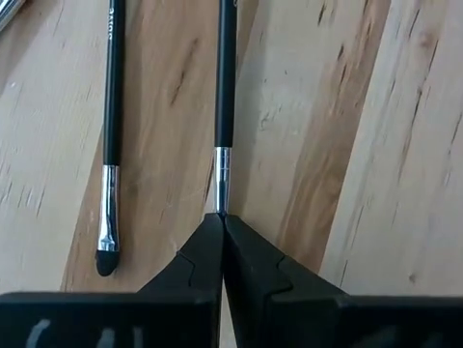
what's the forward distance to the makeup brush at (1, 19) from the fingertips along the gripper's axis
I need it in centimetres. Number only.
2.0
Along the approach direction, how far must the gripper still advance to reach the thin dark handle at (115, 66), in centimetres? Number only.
0.9
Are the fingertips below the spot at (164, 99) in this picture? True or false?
True
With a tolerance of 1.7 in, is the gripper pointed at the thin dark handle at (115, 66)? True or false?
False
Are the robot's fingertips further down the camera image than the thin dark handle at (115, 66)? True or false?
True
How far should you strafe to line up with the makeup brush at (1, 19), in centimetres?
7.7 to the left
